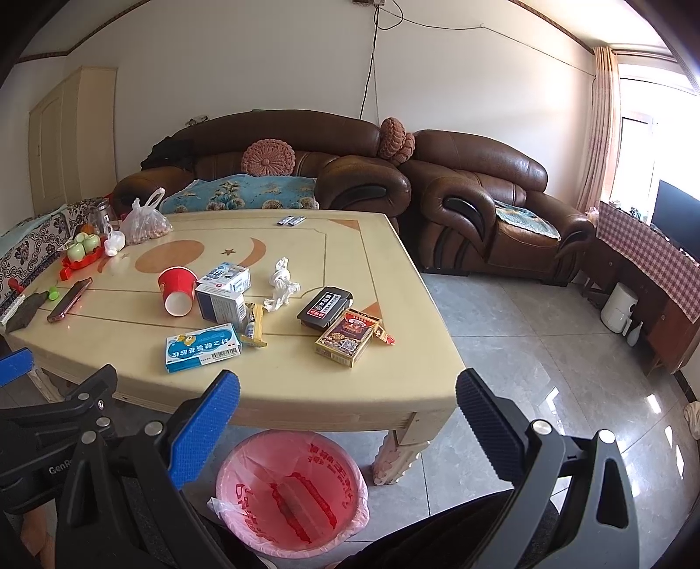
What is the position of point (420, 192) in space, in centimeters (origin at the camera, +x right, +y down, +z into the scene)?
(40.3, -56.5, 136.1)

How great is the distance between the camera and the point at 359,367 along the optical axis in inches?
14.33

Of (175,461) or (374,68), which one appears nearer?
(175,461)

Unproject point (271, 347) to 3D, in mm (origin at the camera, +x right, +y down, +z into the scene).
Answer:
(-110, 76, 382)

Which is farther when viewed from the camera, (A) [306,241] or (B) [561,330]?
(B) [561,330]

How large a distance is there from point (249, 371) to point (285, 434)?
199 millimetres

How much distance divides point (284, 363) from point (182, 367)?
5.80 inches

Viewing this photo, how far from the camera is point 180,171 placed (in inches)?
57.68

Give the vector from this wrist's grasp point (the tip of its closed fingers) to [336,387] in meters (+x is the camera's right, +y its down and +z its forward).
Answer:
(-0.014, 0.082, 0.204)

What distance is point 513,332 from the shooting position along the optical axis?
46.06 inches

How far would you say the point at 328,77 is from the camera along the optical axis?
158.7 cm

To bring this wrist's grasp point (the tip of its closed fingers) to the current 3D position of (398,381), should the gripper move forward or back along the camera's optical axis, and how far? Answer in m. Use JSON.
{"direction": "forward", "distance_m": 0.219}

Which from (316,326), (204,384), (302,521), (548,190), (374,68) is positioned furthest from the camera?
(548,190)

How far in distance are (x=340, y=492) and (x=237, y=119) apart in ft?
7.231

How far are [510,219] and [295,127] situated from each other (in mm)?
1554

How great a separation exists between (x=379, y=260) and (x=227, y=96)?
2.089 metres

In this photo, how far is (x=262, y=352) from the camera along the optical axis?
1.214 feet

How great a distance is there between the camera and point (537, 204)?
1693mm

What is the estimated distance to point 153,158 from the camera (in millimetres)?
1371

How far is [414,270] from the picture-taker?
0.616m

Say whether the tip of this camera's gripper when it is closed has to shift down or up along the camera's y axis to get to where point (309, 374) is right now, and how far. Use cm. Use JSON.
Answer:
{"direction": "down", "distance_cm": 6.8}

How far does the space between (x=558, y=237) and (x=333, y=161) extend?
1.576 meters

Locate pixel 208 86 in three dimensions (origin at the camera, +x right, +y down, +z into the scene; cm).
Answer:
(-114.8, -174.4, 150.5)

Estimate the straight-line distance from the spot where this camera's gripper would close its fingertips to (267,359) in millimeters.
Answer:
263

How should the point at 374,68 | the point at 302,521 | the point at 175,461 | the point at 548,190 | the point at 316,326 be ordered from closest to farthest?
the point at 175,461, the point at 316,326, the point at 302,521, the point at 374,68, the point at 548,190

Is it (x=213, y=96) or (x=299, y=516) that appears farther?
(x=213, y=96)

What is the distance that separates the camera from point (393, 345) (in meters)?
0.405
